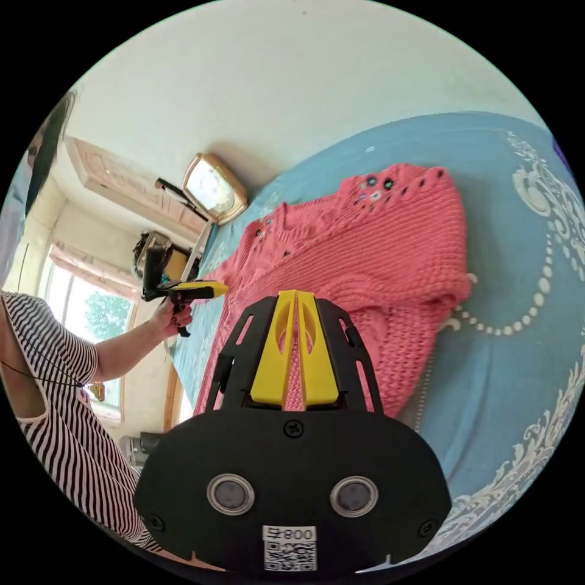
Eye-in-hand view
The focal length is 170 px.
Question: Could you tell me how far apart the spot at pixel (x=250, y=208) and the spot at pixel (x=314, y=180) really are? In m, please. Number only.
Answer: 0.39

Question: Quick one: the spot at pixel (x=337, y=392) or the spot at pixel (x=250, y=208), which is farther out from the camera?
Answer: spot at pixel (x=250, y=208)

Question: Which has more distance from the camera: the spot at pixel (x=443, y=262) or the spot at pixel (x=149, y=216)?
Answer: spot at pixel (x=149, y=216)

Question: The spot at pixel (x=164, y=400) nearer to the lens than the spot at pixel (x=314, y=180)? True or false?
Answer: False

